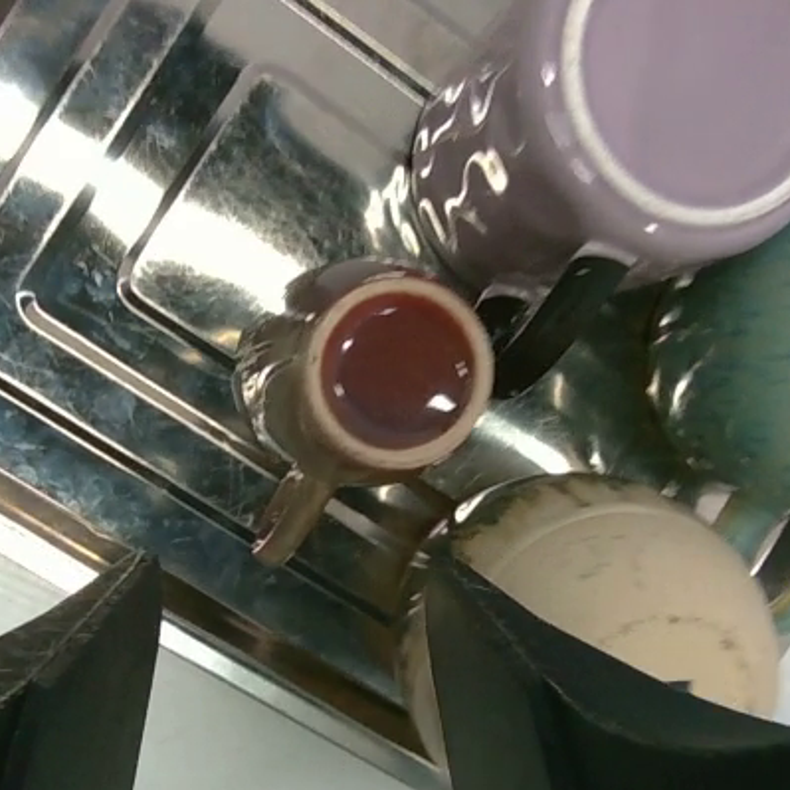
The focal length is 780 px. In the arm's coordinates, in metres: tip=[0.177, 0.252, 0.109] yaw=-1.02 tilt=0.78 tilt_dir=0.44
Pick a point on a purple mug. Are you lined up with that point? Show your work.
Purple mug: at (614, 143)
Where the gripper would land, going straight down: (265, 509)
Gap right in the image ~ 0.072 m
Gap up in the image ~ 0.088 m
Image right, in the arm's axes = (cos(yaw), sin(yaw)) = (cos(-1.02), sin(-1.02)) = (0.523, -0.852)
Image up, in the arm's axes = (-sin(yaw), cos(yaw)) = (0.852, 0.523)
Move = gap right * image right + gap up * image up = 0.072 * (0.523, -0.852) + 0.088 * (0.852, 0.523) = (0.113, -0.015) m
Goal = tip + move = (0.177, 0.252) + (0.113, -0.015) = (0.290, 0.237) m
Distance to move = sqrt(0.113**2 + (-0.015)**2) = 0.114 m
Lined up (within 0.02 m)? 0.114 >= 0.02, so no
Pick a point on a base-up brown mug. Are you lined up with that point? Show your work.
Base-up brown mug: at (363, 385)
Where the gripper would land, going straight down: (265, 509)
Gap right in the image ~ 0.017 m
Gap up in the image ~ 0.035 m
Image right, in the arm's axes = (cos(yaw), sin(yaw)) = (cos(-1.02), sin(-1.02)) = (0.523, -0.852)
Image up, in the arm's axes = (-sin(yaw), cos(yaw)) = (0.852, 0.523)
Move = gap right * image right + gap up * image up = 0.017 * (0.523, -0.852) + 0.035 * (0.852, 0.523) = (0.039, 0.004) m
Goal = tip + move = (0.177, 0.252) + (0.039, 0.004) = (0.216, 0.256) m
Distance to move = sqrt(0.039**2 + 0.004**2) = 0.039 m
Lined up (within 0.02 m)? 0.039 >= 0.02, so no
